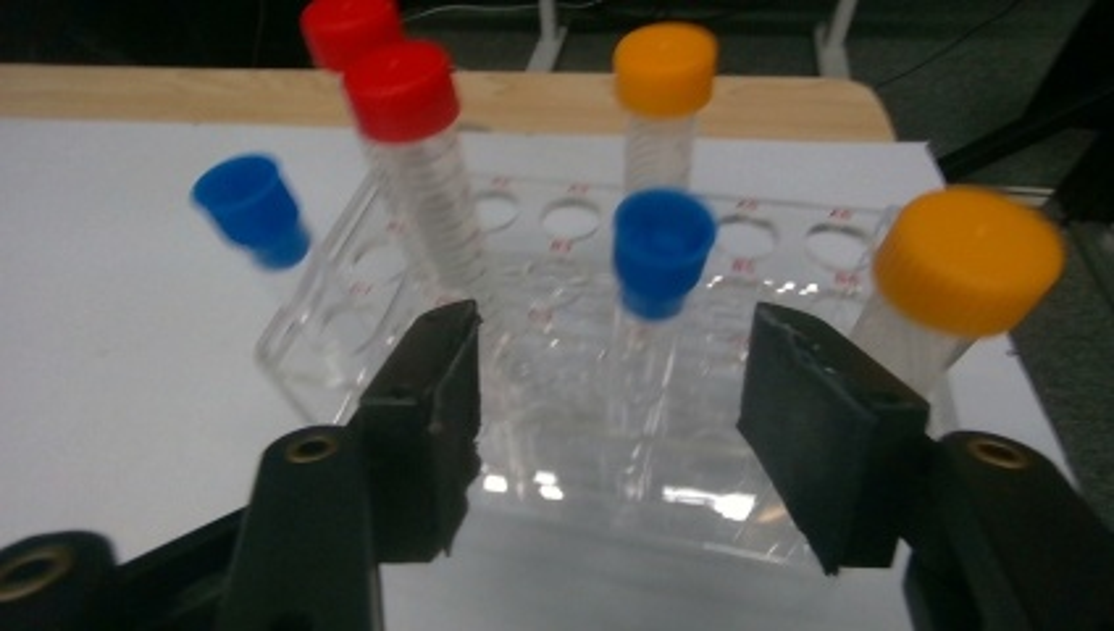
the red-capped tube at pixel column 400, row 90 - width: 2 cm
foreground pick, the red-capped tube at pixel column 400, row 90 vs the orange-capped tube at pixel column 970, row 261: The orange-capped tube
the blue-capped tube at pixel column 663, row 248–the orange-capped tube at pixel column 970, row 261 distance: 4 cm
